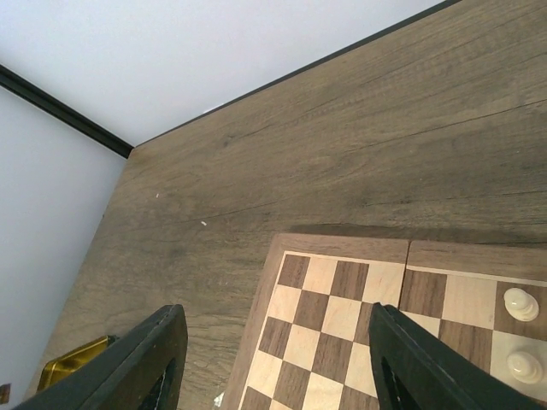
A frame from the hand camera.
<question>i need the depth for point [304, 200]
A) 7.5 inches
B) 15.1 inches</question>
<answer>B</answer>
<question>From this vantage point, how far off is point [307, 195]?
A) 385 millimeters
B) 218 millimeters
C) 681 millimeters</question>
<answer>A</answer>
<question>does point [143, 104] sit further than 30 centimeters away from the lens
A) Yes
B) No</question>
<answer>A</answer>
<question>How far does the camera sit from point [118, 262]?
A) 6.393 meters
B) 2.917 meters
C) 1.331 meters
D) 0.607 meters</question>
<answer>D</answer>
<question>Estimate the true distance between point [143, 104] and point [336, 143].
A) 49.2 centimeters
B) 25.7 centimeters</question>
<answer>A</answer>
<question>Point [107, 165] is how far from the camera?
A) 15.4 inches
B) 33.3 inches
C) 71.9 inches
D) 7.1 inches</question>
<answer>B</answer>
